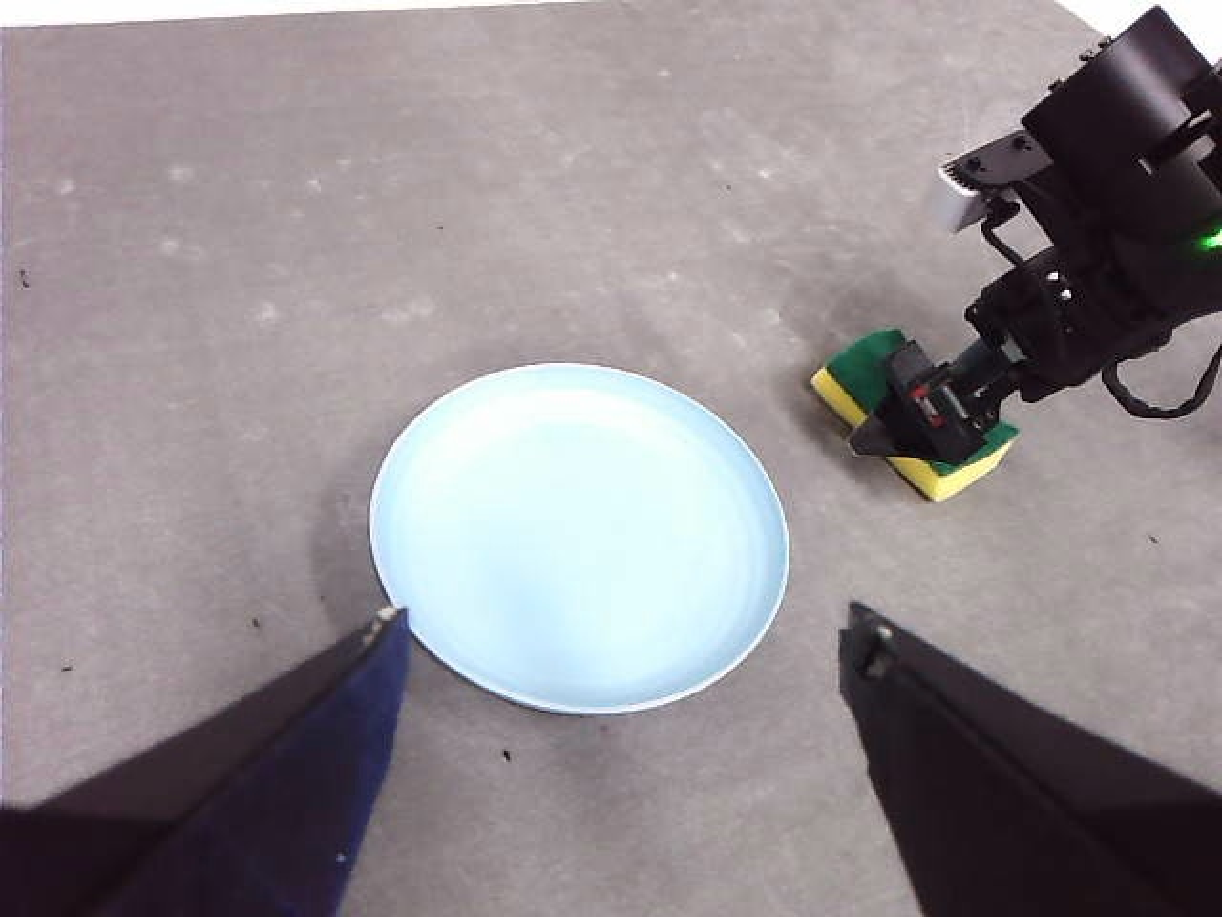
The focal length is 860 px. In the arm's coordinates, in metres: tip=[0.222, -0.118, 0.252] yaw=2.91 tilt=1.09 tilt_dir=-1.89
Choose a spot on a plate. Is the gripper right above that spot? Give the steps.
Plate: at (579, 535)
Going straight down, the gripper lands: below the image
Gap right in the image ≈ 0.014 m
Gap up in the image ≈ 0.189 m
Image right, in the arm's axes = (cos(yaw), sin(yaw)) = (cos(2.91), sin(2.91)) = (-0.973, 0.230)
Image up, in the arm's axes = (-sin(yaw), cos(yaw)) = (-0.230, -0.973)
Move = gap right × image right + gap up × image up = 0.014 × (-0.973, 0.230) + 0.189 × (-0.230, -0.973) = (-0.057, -0.181) m
Goal = tip + move = (0.222, -0.118) + (-0.057, -0.181) = (0.165, -0.299) m
Length of the move = √((-0.057)² + (-0.181)²) = 0.190 m
Lined up (within 0.02 m)? 0.190 ≥ 0.02, so no
